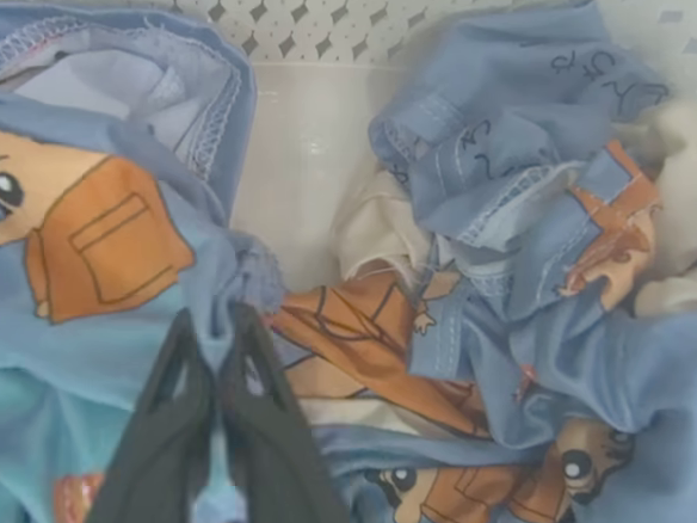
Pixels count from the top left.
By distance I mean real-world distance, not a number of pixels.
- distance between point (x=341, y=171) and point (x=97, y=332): 4 inches
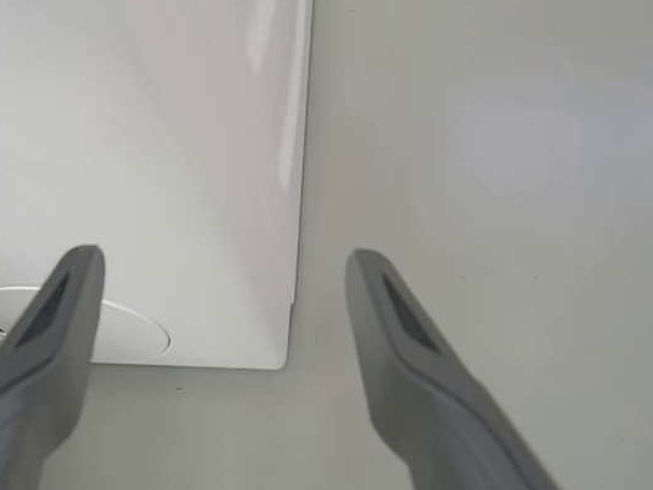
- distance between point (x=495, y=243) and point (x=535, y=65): 6 inches
